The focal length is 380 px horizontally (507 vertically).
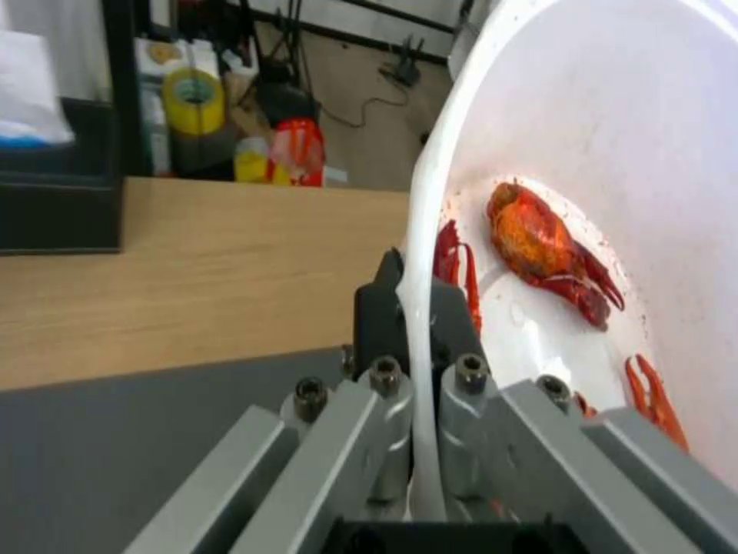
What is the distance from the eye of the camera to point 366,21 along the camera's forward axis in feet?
9.179

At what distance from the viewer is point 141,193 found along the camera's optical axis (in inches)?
22.26

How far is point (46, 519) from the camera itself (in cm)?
34.5

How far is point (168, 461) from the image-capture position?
0.402 metres

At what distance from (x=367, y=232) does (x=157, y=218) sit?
0.340m

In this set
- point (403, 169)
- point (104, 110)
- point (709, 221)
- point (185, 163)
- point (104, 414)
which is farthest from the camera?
point (403, 169)

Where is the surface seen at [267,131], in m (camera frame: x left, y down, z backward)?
(0.479, -0.525, -1.785)

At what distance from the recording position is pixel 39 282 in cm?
44.8

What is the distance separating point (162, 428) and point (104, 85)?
1.582ft

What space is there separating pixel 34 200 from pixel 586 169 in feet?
1.785

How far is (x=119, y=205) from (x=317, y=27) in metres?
2.583

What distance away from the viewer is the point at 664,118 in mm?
201

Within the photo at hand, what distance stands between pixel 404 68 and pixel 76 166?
9.156ft

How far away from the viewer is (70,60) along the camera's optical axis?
0.602 m

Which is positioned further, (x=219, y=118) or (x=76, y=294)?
(x=219, y=118)

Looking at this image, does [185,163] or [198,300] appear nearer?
[198,300]

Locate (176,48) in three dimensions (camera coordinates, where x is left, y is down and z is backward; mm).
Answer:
(501, -449, -970)

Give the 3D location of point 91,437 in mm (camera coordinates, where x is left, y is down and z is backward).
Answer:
(291, 126, -388)

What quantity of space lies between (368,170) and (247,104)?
72.6 centimetres

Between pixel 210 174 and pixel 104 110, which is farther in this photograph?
pixel 210 174

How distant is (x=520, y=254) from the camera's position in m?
0.211

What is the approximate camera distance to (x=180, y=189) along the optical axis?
0.594m

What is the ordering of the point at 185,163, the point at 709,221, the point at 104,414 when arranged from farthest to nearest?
the point at 185,163, the point at 104,414, the point at 709,221
